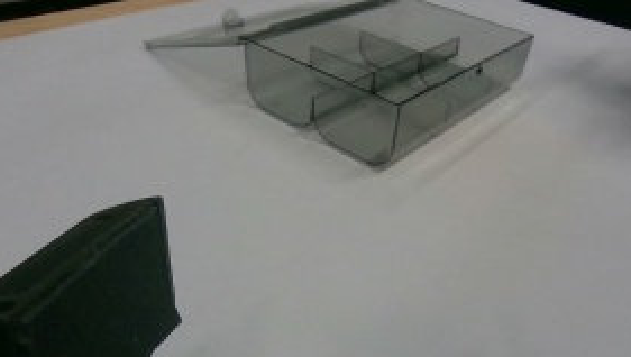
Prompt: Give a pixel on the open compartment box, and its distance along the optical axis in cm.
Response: (394,79), 36.5 centimeters

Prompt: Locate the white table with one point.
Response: (517,254)

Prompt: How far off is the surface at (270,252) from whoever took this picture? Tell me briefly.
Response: 22.7 centimeters, roughly.

